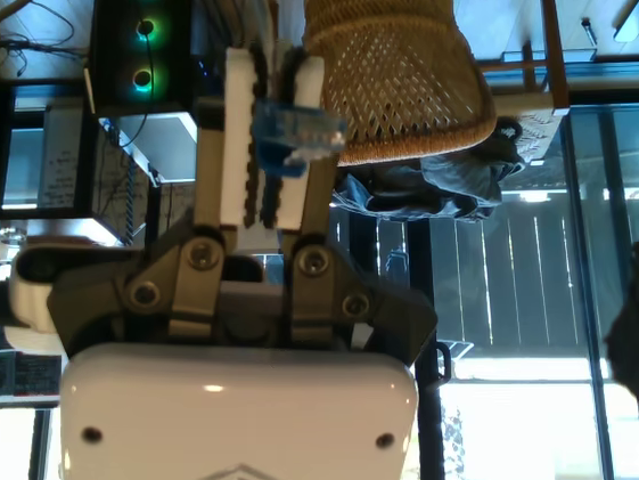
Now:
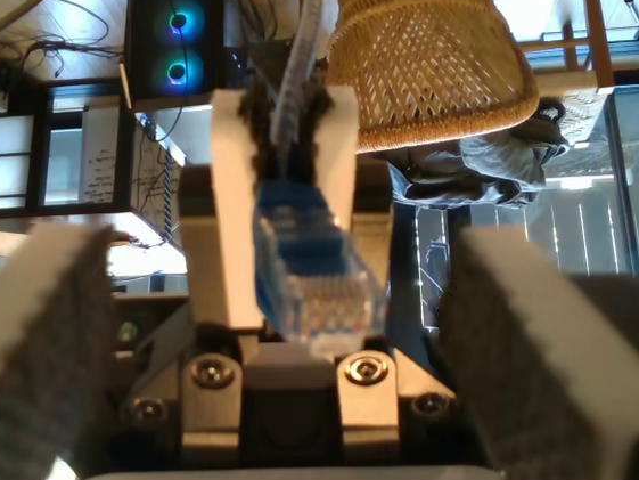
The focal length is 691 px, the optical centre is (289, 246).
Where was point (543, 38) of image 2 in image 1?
[504, 57]
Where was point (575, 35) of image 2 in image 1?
[534, 57]
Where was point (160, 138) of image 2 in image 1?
[123, 144]
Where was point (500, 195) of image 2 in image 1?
[458, 209]
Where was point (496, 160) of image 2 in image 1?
[454, 176]
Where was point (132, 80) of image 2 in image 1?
[97, 84]
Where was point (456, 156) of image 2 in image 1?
[416, 171]
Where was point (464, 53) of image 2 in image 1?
[426, 73]
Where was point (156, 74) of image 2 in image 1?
[121, 80]
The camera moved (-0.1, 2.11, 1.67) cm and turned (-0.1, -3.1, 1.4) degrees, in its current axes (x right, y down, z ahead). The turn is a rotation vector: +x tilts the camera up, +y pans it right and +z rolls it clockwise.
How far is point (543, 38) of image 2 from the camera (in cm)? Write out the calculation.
Same point in image 1: (504, 57)
Lens distortion: small
With the camera's turn undone = (504, 57) rotated by (0.1, 3.1, -1.4) degrees = (541, 46)
Shift in y = 46 - 38 = 8 px, too small to triangulate
Depth by eye ≈ 220.1 cm
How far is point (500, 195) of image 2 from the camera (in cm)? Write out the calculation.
Same point in image 1: (458, 209)
Lens distortion: small
With the camera's turn undone = (458, 209) rotated by (0.1, 3.1, -1.4) degrees = (497, 203)
Shift in y = 203 - 195 = 8 px, too small to triangulate
Depth by eye ≈ 199.2 cm
